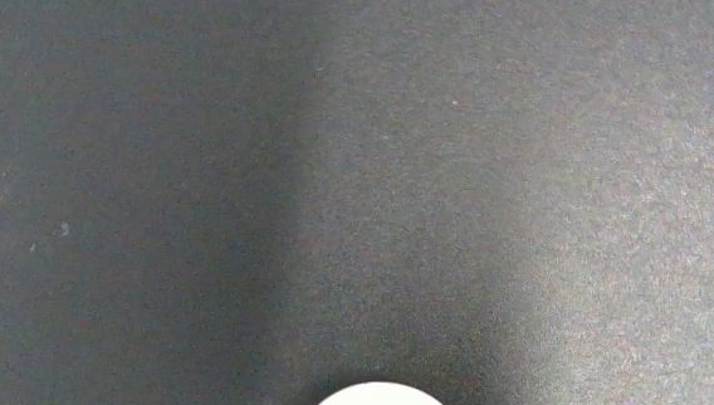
what is distance between pixel (610, 360) and pixel (270, 200)
Measure in mm. Just the number.
81
Range to pixel (270, 200) in mm? Just the number.
124
Looking at this photo, what's the depth of pixel (610, 360) in mm? Just the number.
112
Relative to the camera, is pixel (702, 35) nearer than pixel (84, 146)? (Y/N)
Y
Estimate how far from the lens pixel (45, 53) is. Measure in mm. Just the number.
133
